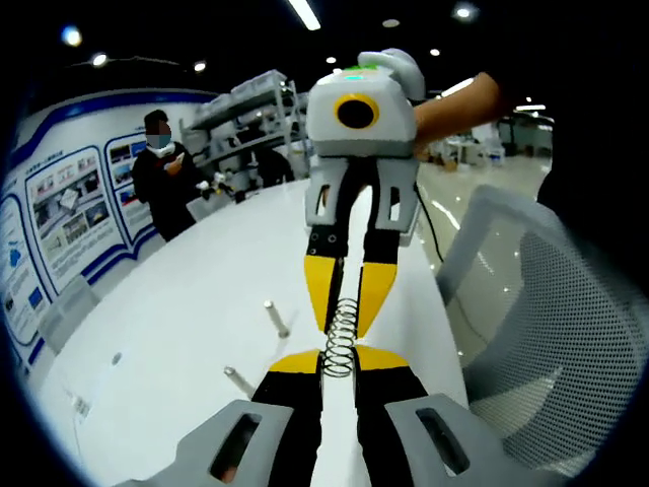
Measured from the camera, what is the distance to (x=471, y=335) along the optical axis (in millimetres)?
216

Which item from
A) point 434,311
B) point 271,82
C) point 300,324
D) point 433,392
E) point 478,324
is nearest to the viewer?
point 433,392

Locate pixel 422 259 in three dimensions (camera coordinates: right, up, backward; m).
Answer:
(0.166, -0.020, -0.366)

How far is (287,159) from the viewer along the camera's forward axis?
2061mm

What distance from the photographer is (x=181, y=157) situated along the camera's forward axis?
3.517ft

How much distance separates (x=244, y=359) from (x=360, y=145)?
0.920 feet

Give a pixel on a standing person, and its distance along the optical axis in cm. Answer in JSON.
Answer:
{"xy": [163, 172], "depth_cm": 104.3}

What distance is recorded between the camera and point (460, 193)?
9.176 feet

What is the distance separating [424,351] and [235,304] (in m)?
0.32

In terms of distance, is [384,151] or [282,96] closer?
[384,151]

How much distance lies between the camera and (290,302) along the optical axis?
0.34 m

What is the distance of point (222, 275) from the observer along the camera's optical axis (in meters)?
0.47

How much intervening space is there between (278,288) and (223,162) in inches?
117.48

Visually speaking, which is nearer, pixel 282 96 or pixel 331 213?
pixel 331 213

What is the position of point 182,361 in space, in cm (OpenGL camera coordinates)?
(-23.4, -17.8, -24.2)

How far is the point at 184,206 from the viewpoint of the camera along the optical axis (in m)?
1.20

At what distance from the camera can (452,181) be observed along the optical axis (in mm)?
3415

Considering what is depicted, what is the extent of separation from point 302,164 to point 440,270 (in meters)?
2.27
